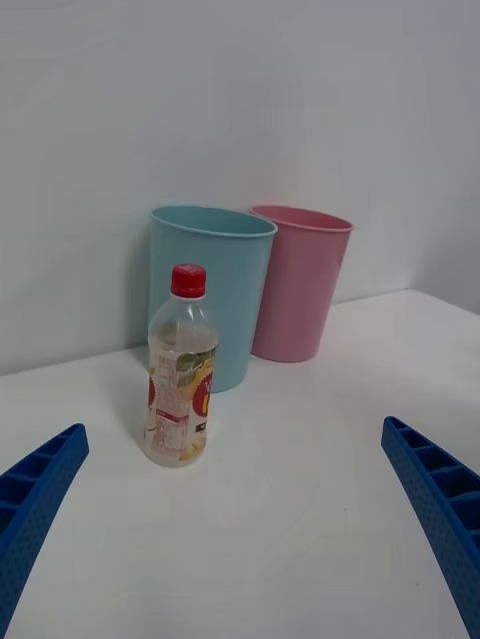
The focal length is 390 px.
Give the depth of the pink bin relative to the camera. Write "skip" for anything that's not in the picture.
The pink bin sits about 22.6 inches away.
Taking 11 inches as the threshold, is pixel column 143, row 95 beyond it from the camera? Yes or no?
yes
Is there a light blue bin in view? Yes or no?
yes
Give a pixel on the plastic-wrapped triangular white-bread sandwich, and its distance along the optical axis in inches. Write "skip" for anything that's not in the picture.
skip
